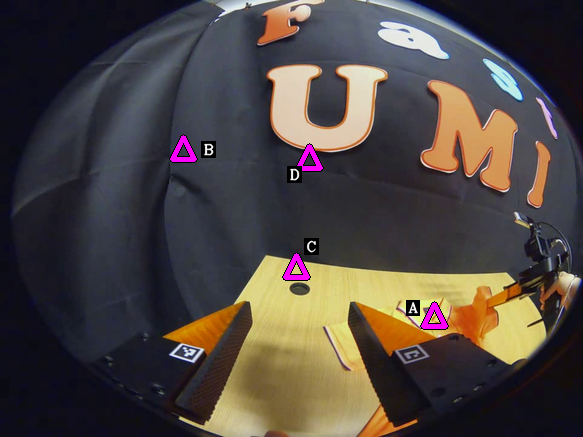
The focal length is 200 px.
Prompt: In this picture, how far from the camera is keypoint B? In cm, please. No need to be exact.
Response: 46 centimeters

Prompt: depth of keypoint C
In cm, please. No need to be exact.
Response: 60 centimeters

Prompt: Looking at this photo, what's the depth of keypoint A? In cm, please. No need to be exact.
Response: 36 centimeters

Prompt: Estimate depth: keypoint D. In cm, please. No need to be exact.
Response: 48 centimeters

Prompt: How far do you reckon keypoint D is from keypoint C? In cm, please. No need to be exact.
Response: 37 centimeters

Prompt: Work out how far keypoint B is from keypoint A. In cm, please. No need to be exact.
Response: 89 centimeters

